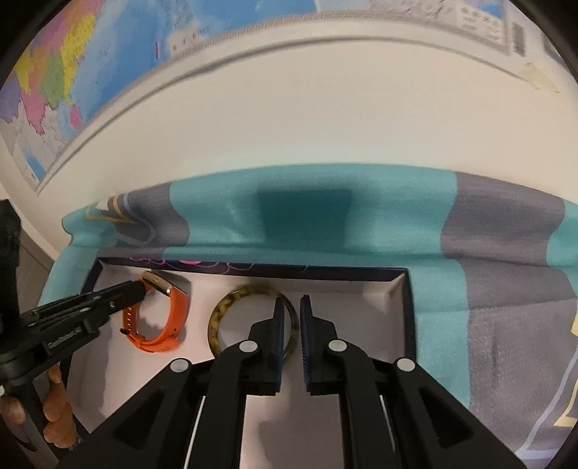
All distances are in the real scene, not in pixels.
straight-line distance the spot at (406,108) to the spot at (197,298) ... 187 mm.
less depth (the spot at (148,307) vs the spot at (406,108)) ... The spot at (406,108).
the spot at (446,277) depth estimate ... 118 mm.
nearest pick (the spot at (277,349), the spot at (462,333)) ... The spot at (277,349).
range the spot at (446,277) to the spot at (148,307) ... 225 mm.
